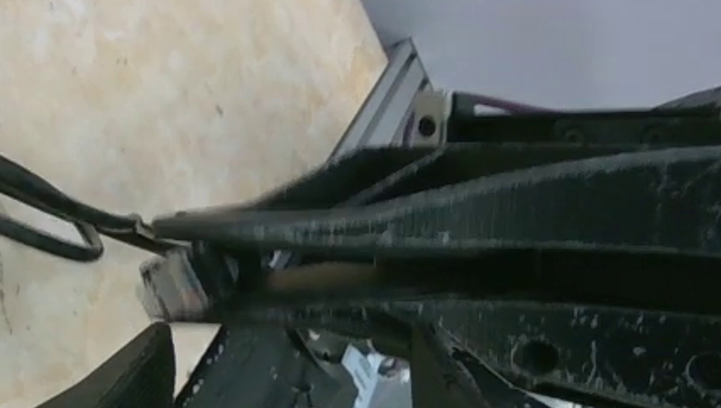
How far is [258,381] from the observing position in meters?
0.40

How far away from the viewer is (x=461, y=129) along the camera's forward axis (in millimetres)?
209

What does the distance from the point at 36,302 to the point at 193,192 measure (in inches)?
4.94

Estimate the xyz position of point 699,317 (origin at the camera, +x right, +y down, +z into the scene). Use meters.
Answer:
(0.066, 0.022, 0.148)

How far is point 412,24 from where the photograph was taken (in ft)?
2.46

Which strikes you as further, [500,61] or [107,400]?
[500,61]

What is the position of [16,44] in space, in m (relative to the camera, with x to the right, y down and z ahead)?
(-0.152, -0.070, 0.313)

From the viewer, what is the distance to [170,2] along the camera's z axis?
423 millimetres

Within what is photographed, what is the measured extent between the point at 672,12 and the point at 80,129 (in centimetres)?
55.0

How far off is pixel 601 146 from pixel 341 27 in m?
0.48

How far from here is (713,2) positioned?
0.67 m

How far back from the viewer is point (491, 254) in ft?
0.52

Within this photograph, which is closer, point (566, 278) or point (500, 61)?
point (566, 278)

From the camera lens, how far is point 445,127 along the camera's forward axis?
205 mm

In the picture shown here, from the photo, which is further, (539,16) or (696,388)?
(539,16)

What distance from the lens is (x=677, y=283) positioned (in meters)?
0.15

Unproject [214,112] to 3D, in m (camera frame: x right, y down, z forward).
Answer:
(-0.088, -0.054, 0.434)

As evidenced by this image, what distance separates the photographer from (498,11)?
0.72m

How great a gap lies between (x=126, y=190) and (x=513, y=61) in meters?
0.49

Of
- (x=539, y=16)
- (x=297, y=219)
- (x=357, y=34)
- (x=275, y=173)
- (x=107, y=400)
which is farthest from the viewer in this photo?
(x=539, y=16)

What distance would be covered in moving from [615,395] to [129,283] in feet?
0.80

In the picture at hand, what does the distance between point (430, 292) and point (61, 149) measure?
22.9 cm

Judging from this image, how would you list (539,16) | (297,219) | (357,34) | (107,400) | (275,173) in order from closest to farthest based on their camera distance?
(107,400) → (297,219) → (275,173) → (357,34) → (539,16)
